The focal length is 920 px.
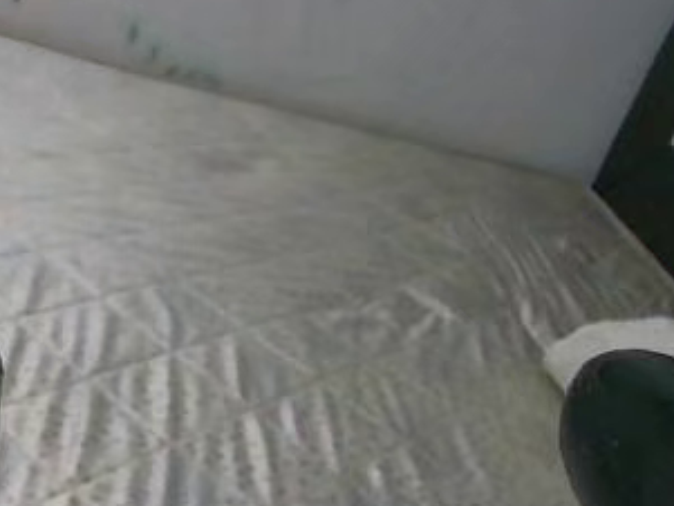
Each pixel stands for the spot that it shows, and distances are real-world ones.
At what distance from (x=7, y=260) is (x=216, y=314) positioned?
0.207 m

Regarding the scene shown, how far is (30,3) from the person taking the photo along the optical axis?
1.417 metres

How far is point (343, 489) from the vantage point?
720 mm

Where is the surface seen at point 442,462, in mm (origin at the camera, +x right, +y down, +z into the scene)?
(91, 184, 802)

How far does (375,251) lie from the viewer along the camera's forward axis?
1.151 m

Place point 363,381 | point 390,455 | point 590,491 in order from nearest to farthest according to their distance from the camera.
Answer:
point 590,491
point 390,455
point 363,381

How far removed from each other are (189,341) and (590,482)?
2.458 ft

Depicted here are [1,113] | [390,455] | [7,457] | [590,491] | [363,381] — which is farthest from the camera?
[1,113]

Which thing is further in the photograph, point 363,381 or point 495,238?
point 495,238

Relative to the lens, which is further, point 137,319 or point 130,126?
point 130,126

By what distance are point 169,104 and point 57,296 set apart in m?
0.622

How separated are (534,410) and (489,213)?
1.698 feet

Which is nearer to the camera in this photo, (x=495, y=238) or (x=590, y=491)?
(x=590, y=491)

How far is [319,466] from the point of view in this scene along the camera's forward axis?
0.733m

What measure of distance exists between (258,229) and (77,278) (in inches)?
11.37

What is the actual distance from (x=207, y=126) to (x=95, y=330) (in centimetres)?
62.0

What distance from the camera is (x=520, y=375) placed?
3.282 ft

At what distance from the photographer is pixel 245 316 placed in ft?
2.956

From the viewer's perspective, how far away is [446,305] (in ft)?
3.556

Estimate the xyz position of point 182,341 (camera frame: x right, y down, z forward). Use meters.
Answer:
(-0.142, 0.081, 0.825)

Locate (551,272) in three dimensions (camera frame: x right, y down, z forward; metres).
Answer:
(0.290, 0.028, 1.289)

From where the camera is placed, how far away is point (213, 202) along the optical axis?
111.9cm

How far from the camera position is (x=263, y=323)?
0.905 metres
